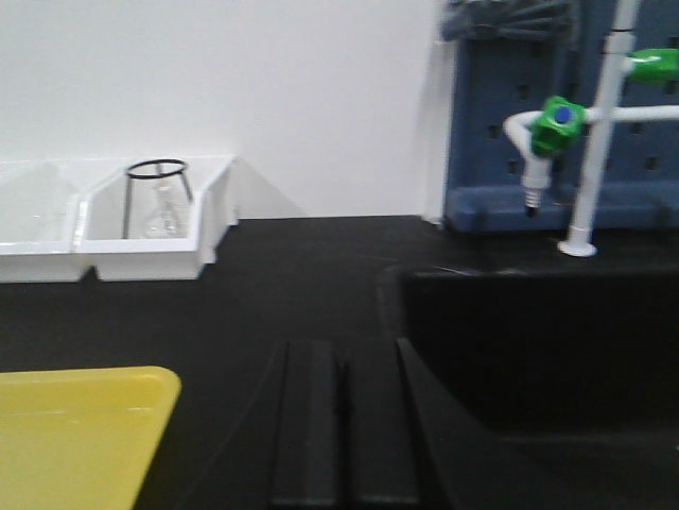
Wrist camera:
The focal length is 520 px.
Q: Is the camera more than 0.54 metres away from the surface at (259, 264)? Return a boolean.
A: true
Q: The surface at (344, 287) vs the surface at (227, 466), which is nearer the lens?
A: surface at (227, 466)
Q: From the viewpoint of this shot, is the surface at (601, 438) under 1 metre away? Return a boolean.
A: true
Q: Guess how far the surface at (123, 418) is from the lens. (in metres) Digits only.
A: 0.463
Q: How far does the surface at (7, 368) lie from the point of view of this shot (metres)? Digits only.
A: 0.539
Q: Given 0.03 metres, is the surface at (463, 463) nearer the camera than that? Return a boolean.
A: false
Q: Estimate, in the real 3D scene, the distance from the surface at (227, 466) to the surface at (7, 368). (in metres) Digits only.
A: 0.573
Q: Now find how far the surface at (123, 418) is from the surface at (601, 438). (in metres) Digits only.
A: 0.623
